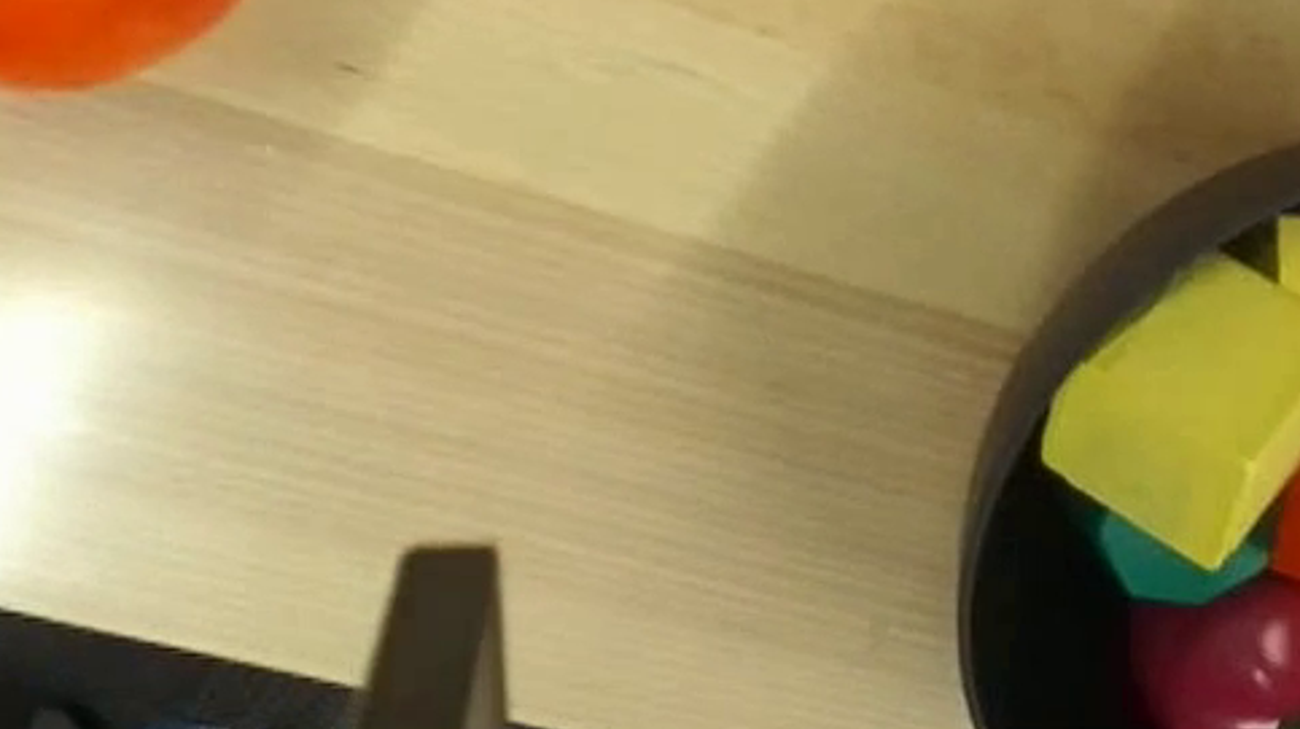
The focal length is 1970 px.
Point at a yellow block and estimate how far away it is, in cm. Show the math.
Location: (1188, 407)
Edges: (1120, 517), (1273, 283)
Apparent span = sqrt((1273 - 1120)**2 + (517 - 283)**2) = 280 px
Actual span ~ 5.1 cm
Depth = focal length * actual span / apparent span = 1970 * 5.1 / 280 = 35.9 cm
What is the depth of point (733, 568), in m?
0.420
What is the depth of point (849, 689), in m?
0.437
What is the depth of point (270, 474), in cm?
40.8
